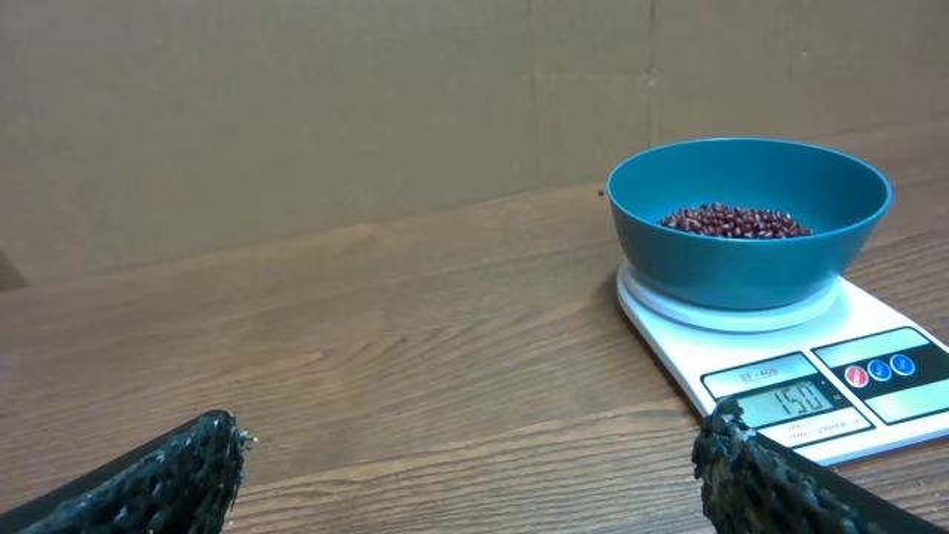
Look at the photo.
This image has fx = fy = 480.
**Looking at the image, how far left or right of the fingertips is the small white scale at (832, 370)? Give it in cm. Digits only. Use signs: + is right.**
20.7

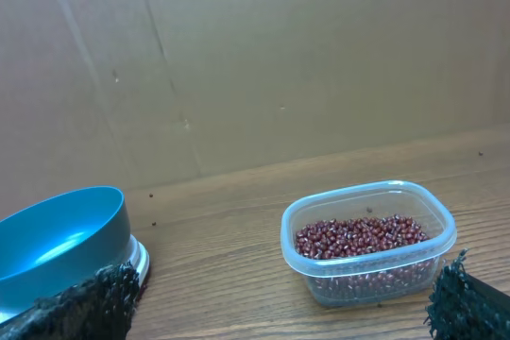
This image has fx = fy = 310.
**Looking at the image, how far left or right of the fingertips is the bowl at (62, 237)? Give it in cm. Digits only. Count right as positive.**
-29.8

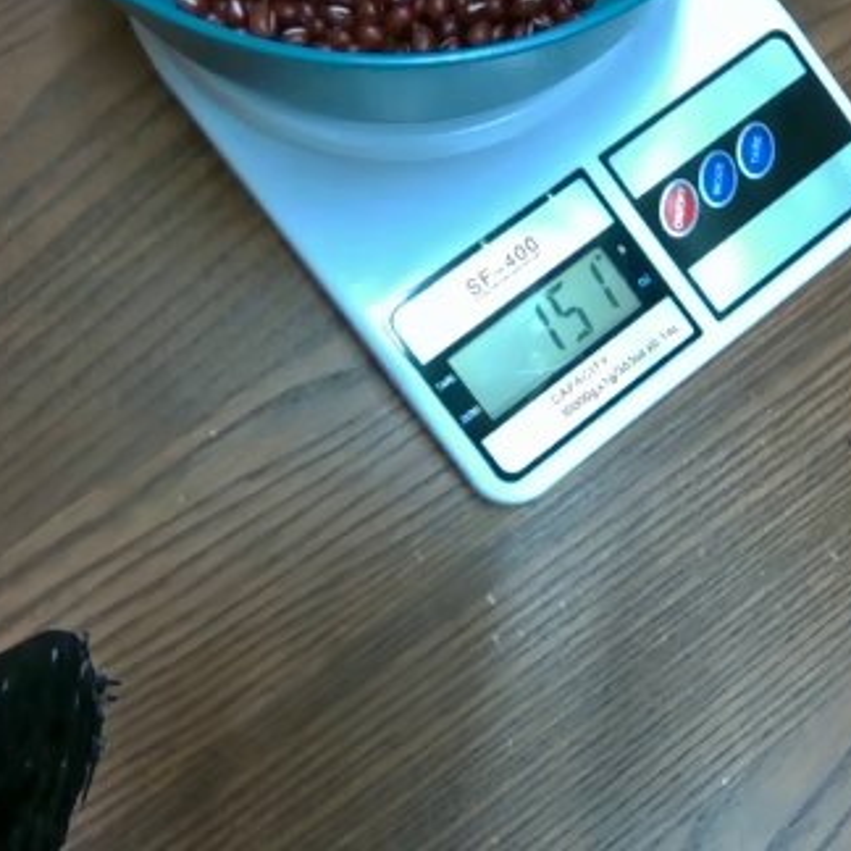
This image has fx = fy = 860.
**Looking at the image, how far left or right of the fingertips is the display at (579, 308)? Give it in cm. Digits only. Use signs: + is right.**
1.7

